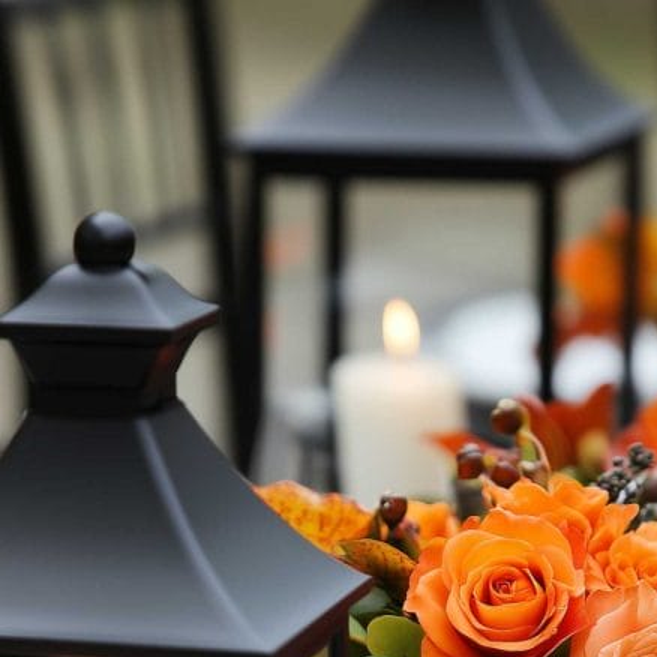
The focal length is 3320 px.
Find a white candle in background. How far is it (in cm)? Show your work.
Position in the image: (393, 414)
Edges: (392, 494), (398, 299)
Size in the image = sqrt((398 - 392)^2 + (494 - 299)^2) = 195 px
Physical size: about 13.1 cm
Depth = focal length * physical size / size in the image = 3320 * 13.1 / 195 = 223.0 cm
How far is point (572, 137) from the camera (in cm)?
222.5
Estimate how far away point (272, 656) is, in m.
1.216
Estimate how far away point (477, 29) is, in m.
2.267
